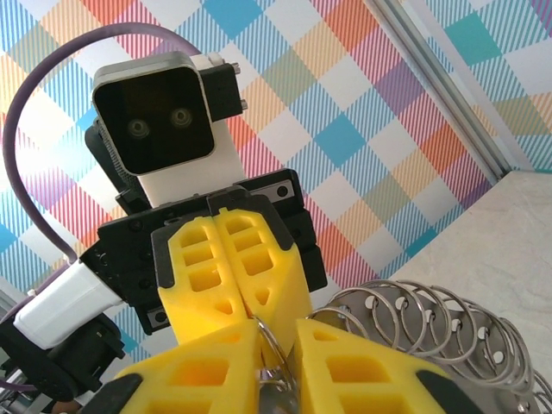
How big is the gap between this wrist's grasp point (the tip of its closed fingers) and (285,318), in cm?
1.3

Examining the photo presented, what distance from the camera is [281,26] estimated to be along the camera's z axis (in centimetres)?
69.5

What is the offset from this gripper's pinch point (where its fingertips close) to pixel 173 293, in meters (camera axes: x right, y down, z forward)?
(-0.034, -0.007, 0.018)

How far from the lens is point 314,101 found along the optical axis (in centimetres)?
72.9

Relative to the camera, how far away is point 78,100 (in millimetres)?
677

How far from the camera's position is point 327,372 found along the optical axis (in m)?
0.064

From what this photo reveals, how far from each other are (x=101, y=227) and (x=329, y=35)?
2.288 ft

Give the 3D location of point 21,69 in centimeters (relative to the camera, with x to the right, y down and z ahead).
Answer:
(-48.6, -27.0, 65.3)

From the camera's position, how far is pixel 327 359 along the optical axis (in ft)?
0.227

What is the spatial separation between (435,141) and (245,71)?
0.458 metres

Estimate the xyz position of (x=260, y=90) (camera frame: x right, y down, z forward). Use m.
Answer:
(-0.023, -0.247, 0.714)

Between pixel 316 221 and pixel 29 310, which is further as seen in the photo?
pixel 316 221

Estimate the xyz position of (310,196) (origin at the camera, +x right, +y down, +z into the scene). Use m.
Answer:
(0.086, -0.027, 0.764)

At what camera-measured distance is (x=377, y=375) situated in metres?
0.068

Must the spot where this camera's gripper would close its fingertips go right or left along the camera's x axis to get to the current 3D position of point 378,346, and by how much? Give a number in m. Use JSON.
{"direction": "right", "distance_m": 0.021}

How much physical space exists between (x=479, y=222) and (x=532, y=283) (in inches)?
8.14

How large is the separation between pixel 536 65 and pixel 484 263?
332 millimetres

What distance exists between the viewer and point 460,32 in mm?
611

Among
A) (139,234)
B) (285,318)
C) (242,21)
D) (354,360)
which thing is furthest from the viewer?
(242,21)

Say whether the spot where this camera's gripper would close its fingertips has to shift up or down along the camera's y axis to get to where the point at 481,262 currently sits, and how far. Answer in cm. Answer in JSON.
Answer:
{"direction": "down", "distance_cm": 6.2}

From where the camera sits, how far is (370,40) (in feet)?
2.357

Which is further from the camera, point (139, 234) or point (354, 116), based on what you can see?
point (354, 116)

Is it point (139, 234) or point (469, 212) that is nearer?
point (139, 234)

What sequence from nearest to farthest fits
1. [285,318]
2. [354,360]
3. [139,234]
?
[354,360] < [285,318] < [139,234]

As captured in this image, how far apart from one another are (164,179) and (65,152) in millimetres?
650

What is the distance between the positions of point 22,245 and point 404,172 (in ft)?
2.796

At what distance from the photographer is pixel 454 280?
611 millimetres
